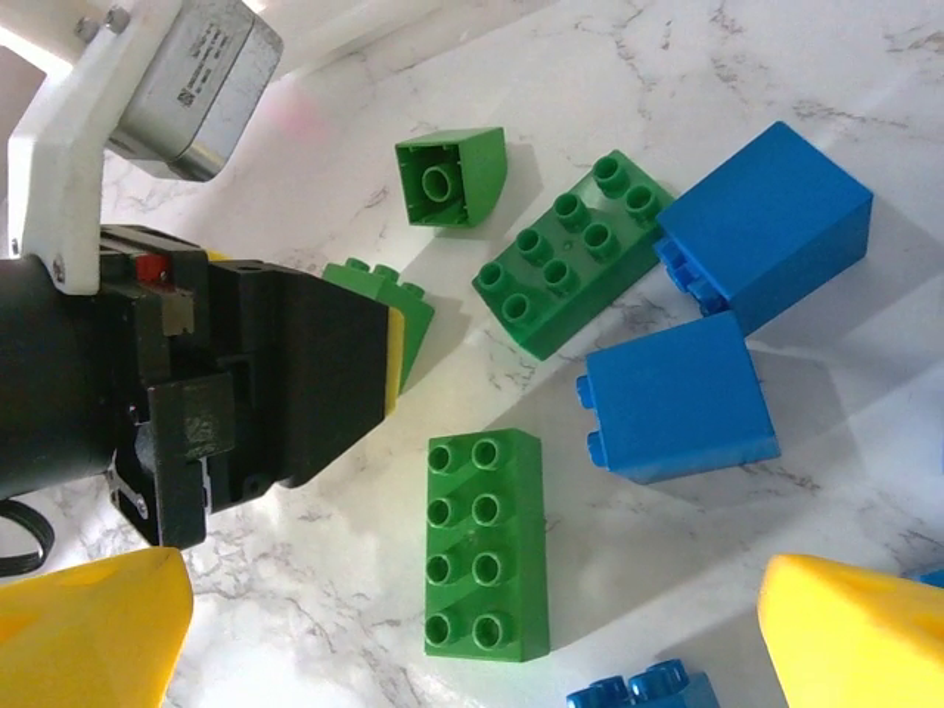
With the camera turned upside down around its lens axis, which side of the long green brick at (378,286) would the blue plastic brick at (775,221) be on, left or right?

left

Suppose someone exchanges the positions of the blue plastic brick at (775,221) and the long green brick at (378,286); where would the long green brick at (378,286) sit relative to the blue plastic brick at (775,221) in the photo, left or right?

right

